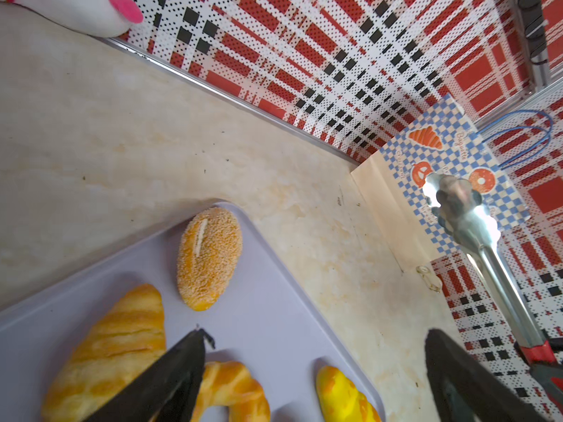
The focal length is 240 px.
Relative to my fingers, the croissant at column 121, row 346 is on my left.
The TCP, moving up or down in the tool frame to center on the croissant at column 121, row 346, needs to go 7.6 centimeters down.
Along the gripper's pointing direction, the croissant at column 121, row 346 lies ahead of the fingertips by 5.4 centimeters.
